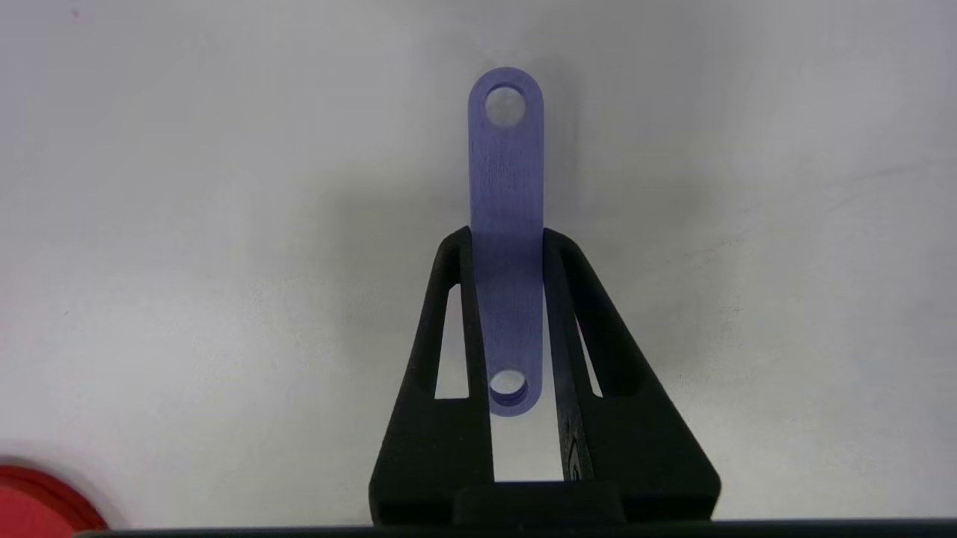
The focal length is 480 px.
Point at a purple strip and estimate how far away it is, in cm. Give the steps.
Location: (505, 172)
Edge pixels: (506, 68), (506, 416)
Size in the image = 416 - 68 = 348 px
Real size: about 8.8 cm
Depth = focal length * real size / size in the image = 480 * 8.8 / 348 = 12.1 cm
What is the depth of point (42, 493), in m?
0.15
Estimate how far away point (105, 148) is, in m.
0.14
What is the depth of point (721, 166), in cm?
13.1
